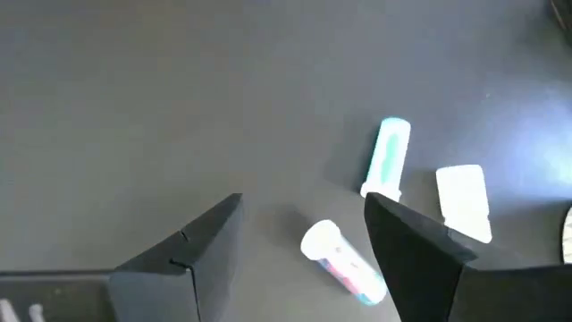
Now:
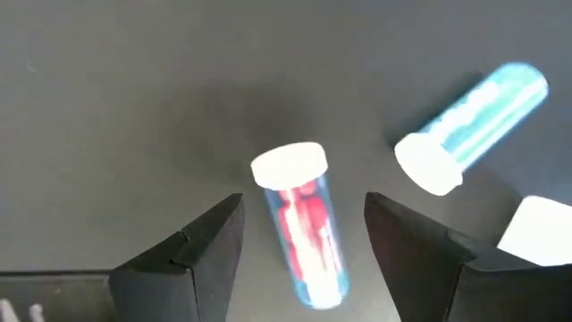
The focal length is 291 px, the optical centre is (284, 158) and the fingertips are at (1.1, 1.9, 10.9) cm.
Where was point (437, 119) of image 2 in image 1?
[370, 163]
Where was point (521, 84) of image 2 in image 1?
[397, 125]
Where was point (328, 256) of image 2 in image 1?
[366, 271]
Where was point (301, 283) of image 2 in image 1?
[361, 294]
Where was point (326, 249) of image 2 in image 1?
[363, 268]
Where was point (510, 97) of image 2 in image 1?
[397, 133]
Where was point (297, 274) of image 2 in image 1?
[355, 291]
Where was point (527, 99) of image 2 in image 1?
[405, 132]
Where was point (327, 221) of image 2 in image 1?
[354, 254]
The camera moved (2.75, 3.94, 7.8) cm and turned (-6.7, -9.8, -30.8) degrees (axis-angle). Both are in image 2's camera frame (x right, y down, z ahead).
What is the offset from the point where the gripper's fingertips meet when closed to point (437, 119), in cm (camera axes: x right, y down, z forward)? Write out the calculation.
In image 1: (370, 163)
Lens distortion: small
With the camera's turn undone = (370, 163) rotated by (6.7, 9.8, 30.8) degrees = (418, 189)
Shift in y = 189 - 119 = 70 px
Pixels from centre = 189 - 158 = 31 px
Depth = (focal length * move down - pixels from centre * move ahead) / shift = (291 * 3.94 - 31 * 7.8) / 70 = (1146.54 - 241.8) / 70 = 904.74 / 70 = 12.9 cm
Right of the camera = (x - centre x) * depth / focal length = (437 - 284) * 12.9 / 291 = 6.8 cm
Down from the camera = (y - centre y) * depth / focal length = (119 - 158) * 12.9 / 291 = -1.7 cm
From the fingertips = (right, down, depth) - fingertips = (6.8, -1.7, 12.9) - (1.1, 1.9, 10.9) = (5.7, -3.6, 2.0) cm
Is that point where the fingertips would close? no
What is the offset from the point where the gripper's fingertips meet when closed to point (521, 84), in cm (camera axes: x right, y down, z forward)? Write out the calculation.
In image 1: (397, 125)
Lens distortion: small
With the camera's turn undone = (397, 125) rotated by (6.7, 9.8, 30.8) degrees = (468, 170)
Shift in y = 170 - 84 = 86 px
Pixels from centre = 170 - 158 = 12 px
Depth = (focal length * move down - pixels from centre * move ahead) / shift = (291 * 3.94 - 12 * 7.8) / 86 = (1146.54 - 93.6) / 86 = 1052.94 / 86 = 12.2 cm
Right of the camera: about 10.1 cm
Down from the camera: about -3.2 cm
From the fingertips = (right, down, depth) - fingertips = (10.1, -3.2, 12.2) - (1.1, 1.9, 10.9) = (9.0, -5.1, 1.3) cm
Is that point where the fingertips would close? no
